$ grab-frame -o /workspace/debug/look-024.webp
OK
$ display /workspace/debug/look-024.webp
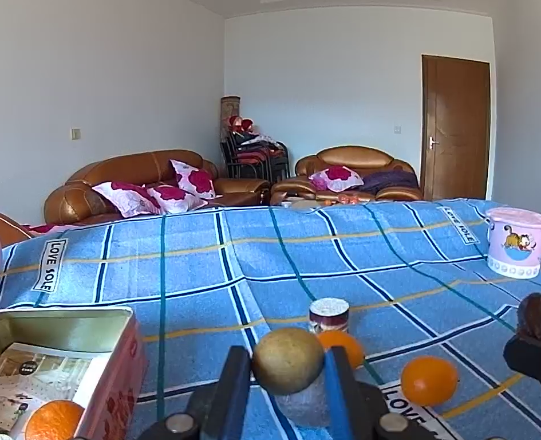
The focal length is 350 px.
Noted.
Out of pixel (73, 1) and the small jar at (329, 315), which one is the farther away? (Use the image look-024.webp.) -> Pixel (73, 1), by depth.
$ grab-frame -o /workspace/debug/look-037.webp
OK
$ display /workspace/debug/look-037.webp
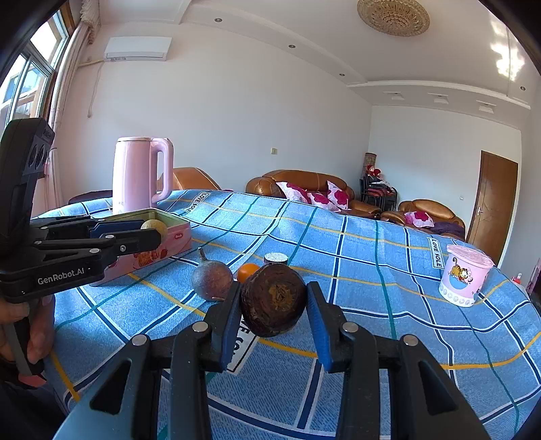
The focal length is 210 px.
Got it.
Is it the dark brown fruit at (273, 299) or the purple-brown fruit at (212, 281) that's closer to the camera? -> The dark brown fruit, I think.
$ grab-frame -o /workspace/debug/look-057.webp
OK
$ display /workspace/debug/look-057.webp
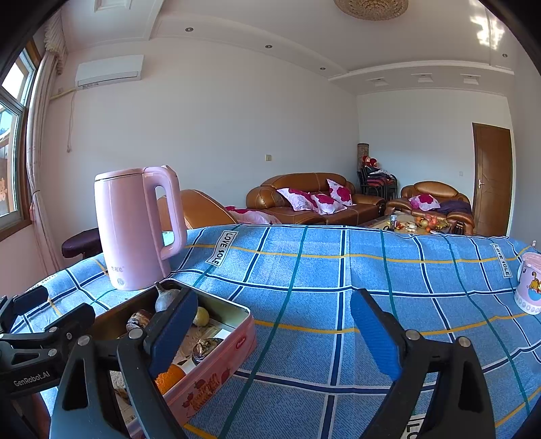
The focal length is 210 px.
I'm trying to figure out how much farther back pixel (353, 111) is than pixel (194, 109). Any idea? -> Pixel (353, 111) is farther by 179.0 cm.
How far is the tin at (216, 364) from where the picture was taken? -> 14.4 cm, roughly.
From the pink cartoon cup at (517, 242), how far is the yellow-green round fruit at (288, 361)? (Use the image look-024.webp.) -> Around 42.7 cm, point to point.
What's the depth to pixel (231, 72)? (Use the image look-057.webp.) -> Looks like 209.6 cm.
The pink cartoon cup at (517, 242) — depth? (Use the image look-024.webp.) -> Depth: 38.6 cm.
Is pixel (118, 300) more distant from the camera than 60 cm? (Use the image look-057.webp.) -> No.
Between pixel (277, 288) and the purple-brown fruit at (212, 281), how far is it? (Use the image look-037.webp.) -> Roughly 12.2 cm in a straight line.
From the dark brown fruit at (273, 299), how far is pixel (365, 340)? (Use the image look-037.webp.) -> Best guess: 5.1 cm.
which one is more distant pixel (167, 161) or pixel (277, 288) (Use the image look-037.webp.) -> It's pixel (167, 161).
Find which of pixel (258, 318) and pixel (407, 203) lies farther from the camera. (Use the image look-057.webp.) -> Pixel (407, 203).
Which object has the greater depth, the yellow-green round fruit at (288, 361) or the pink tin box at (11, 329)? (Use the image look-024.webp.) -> The pink tin box, I'd say.
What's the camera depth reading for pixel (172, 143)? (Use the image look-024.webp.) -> It's roughly 365.7 cm from the lens.
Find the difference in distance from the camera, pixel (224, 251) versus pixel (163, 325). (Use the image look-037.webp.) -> by 17.7 cm
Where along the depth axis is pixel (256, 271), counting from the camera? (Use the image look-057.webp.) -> About 35.3 cm from the camera.
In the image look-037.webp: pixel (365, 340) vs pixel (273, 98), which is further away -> Pixel (273, 98), I'd say.
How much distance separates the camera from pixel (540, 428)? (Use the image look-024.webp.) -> 14.7 cm or so.
